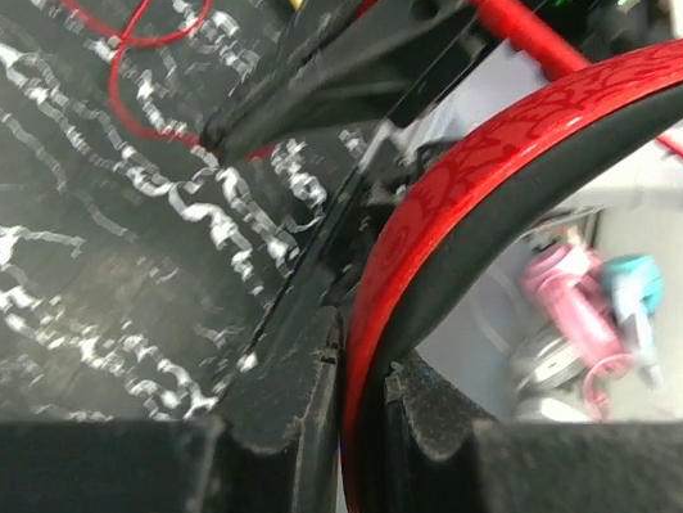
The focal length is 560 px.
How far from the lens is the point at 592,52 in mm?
265

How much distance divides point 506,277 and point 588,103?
0.747 meters

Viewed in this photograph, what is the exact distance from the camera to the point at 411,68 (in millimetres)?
193

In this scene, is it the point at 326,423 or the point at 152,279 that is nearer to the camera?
the point at 326,423

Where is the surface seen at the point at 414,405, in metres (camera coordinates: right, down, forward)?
(0.011, 0.022, 0.081)

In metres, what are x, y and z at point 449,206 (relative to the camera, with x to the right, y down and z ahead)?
(0.019, -0.009, 0.098)

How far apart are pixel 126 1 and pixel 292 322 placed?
0.303m

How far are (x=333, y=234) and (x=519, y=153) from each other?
18.82 inches

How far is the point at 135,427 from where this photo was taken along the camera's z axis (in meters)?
0.034

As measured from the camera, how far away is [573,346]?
74.9cm

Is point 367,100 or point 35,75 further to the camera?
point 35,75

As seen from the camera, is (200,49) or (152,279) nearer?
(152,279)

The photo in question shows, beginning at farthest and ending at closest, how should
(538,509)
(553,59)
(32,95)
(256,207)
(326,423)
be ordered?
1. (256,207)
2. (32,95)
3. (553,59)
4. (326,423)
5. (538,509)

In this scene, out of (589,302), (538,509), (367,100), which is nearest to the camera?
(538,509)

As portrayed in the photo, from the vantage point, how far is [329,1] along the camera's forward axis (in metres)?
0.172

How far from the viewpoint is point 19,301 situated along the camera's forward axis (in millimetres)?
364

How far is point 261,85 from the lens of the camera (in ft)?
0.575

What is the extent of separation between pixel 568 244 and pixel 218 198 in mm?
543

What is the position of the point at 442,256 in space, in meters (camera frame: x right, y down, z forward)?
(0.018, 0.000, 0.100)

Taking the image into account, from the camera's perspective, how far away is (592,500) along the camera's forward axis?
30mm

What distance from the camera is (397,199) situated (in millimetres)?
567

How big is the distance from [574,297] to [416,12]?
2.199ft

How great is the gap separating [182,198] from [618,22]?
0.336 meters
